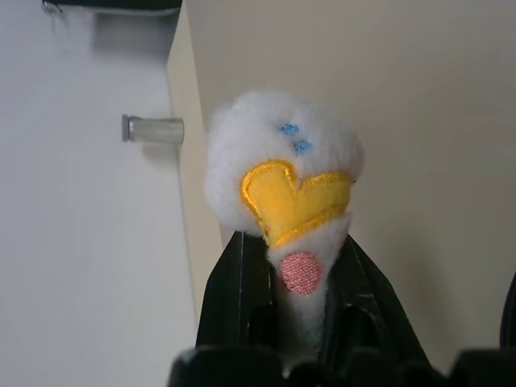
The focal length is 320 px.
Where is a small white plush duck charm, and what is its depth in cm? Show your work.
Pixel: (285, 161)
Edge pixels: (210, 206), (346, 236)
Size in pixels = √((346 − 210)² + (236 − 206)²) = 139 px
Real size ≈ 3.0 cm
Depth = focal length × real size ÷ size in pixels = 320 × 3.0 ÷ 139 = 6.9 cm
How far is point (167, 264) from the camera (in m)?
0.592
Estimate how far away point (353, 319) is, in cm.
6.1
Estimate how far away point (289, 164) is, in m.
0.067
